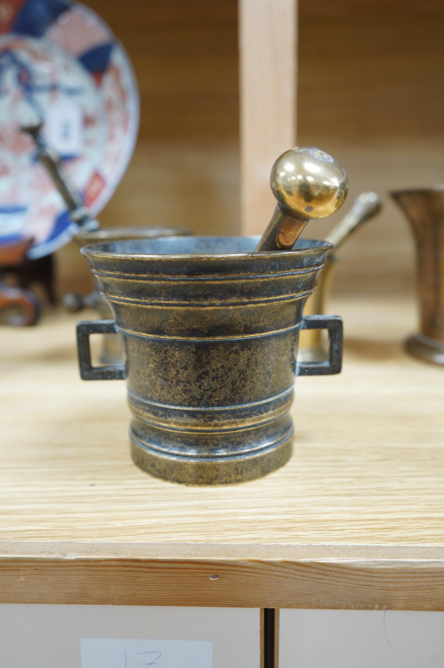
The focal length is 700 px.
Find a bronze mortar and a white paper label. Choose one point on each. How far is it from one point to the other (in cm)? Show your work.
Bronze mortar: pixel (207, 348), depth ~ 36.1 cm
White paper label: pixel (65, 128), depth ~ 66.3 cm
Gap across the image ~ 24.8 cm
Depth gap = 66.3 - 36.1 = 30.2 cm
Straight-line distance = sqrt(gap across the image**2 + depth gap**2) = sqrt(24.8**2 + 30.2**2) = 39.1 cm
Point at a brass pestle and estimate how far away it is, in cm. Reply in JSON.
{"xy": [302, 194], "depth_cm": 33.0}
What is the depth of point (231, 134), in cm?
71.8
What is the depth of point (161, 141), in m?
0.731
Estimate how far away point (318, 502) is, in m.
0.369
